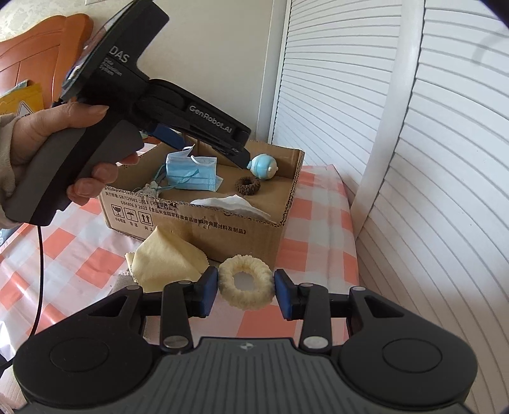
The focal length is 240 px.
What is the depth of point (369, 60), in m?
0.358
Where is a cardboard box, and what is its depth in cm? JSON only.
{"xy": [223, 235], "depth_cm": 25.6}
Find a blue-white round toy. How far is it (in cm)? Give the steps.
Pixel: (262, 166)
Edge pixels: (254, 157), (273, 176)
Apparent size = √((273 - 254)² + (176 - 157)²) = 27 px
True size ≈ 4.9 cm
Depth = focal length × true size / apparent size = 240 × 4.9 / 27 = 43.6 cm
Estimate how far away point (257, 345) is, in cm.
5.6
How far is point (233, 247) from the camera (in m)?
0.263
